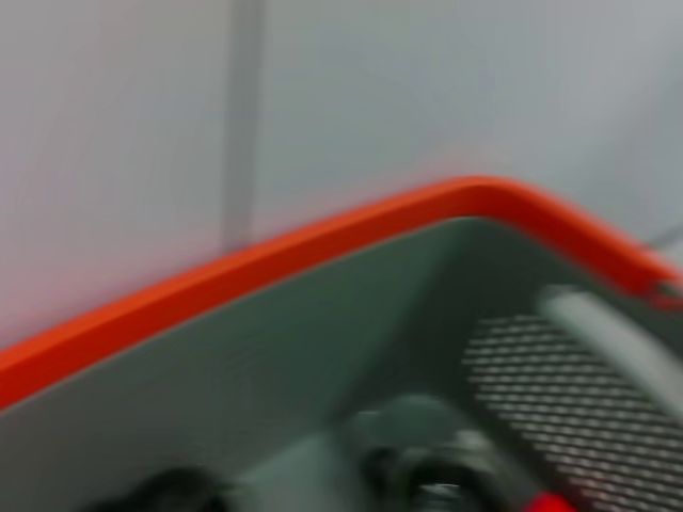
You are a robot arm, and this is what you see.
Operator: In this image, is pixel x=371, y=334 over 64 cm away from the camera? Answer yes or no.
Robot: No.
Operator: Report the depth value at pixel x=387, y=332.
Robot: 43.9 cm.
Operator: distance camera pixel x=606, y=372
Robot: 37.4 cm.
